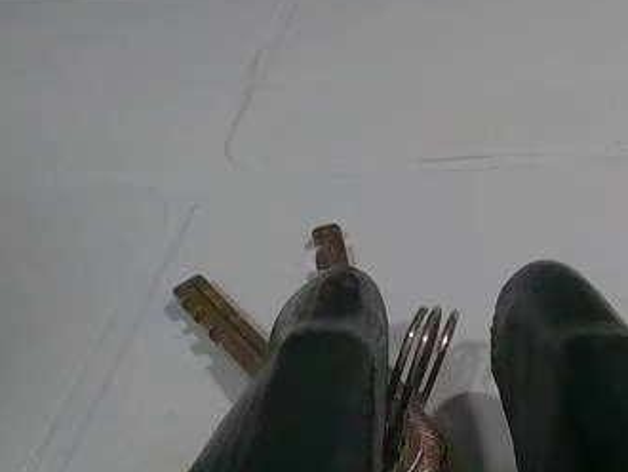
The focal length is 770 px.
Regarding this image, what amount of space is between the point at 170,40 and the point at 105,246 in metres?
0.095

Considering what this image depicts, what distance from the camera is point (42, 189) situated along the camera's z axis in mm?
169

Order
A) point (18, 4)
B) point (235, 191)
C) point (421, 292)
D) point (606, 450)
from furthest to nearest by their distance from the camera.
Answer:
point (18, 4) → point (235, 191) → point (421, 292) → point (606, 450)

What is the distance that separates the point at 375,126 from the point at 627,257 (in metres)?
0.067

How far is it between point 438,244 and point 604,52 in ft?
0.308

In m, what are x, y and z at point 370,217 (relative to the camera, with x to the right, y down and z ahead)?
(0.011, -0.003, 0.149)

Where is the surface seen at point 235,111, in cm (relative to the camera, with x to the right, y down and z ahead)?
(-1.9, -3.0, 18.8)

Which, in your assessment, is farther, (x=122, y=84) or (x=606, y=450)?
(x=122, y=84)

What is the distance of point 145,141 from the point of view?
0.180 metres

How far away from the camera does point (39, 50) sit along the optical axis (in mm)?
228

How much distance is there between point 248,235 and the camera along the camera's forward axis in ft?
0.486

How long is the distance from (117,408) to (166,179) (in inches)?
2.43

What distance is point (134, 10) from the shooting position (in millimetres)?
248

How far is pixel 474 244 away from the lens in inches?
5.44

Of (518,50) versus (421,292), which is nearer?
(421,292)

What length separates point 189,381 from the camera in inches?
4.74

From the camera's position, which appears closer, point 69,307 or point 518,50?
point 69,307

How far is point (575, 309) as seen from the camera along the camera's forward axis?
90mm

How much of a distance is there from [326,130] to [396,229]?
0.042 meters

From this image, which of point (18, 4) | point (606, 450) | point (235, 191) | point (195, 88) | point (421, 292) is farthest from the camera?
point (18, 4)

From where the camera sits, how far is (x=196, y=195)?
16.1cm

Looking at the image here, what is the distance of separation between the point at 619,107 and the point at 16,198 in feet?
0.441

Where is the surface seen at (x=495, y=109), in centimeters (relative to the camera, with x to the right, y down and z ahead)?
(4.2, -3.0, 17.8)
